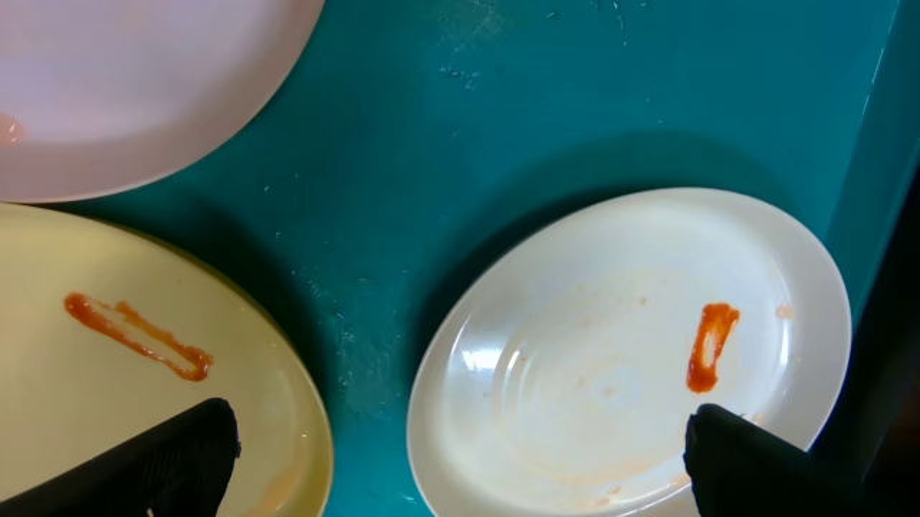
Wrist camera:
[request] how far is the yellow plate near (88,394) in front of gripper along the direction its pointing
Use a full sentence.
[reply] Measured along the approach axis, the fingertips are short of the yellow plate near (88,394) by 6.0 cm.
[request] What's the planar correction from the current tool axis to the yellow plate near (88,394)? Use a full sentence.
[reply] The alignment correction needed for the yellow plate near (88,394) in the end effector's frame is 13.7 cm to the left and 4.8 cm down.
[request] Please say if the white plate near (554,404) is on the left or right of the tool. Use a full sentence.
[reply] The white plate near (554,404) is positioned to the gripper's right.
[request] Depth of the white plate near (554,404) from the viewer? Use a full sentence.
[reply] Looking through the camera, the white plate near (554,404) is about 20.3 cm away.
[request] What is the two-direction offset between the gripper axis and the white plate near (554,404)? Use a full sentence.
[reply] In the end effector's frame, pointing the fingers straight at the white plate near (554,404) calls for a shift of 4.1 cm to the right and 7.4 cm down.
